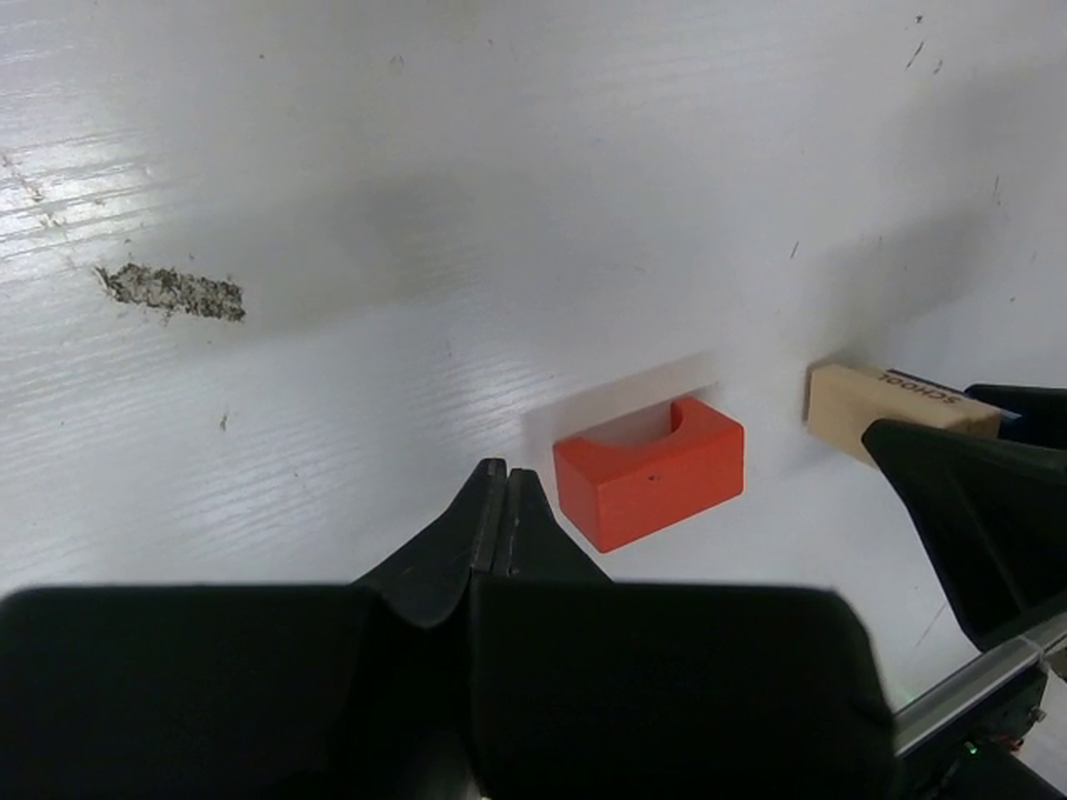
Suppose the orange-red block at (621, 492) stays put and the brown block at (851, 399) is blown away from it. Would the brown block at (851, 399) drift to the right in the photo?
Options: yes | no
yes
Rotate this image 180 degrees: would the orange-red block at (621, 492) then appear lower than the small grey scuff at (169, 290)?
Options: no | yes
no
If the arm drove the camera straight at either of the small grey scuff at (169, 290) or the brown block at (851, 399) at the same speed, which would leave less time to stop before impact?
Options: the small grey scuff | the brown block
the small grey scuff
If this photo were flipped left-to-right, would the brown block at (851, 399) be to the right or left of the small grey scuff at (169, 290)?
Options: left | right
left
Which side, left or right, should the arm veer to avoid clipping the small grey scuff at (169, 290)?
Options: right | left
right
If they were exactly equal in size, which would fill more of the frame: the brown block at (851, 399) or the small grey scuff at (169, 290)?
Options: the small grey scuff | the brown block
the small grey scuff
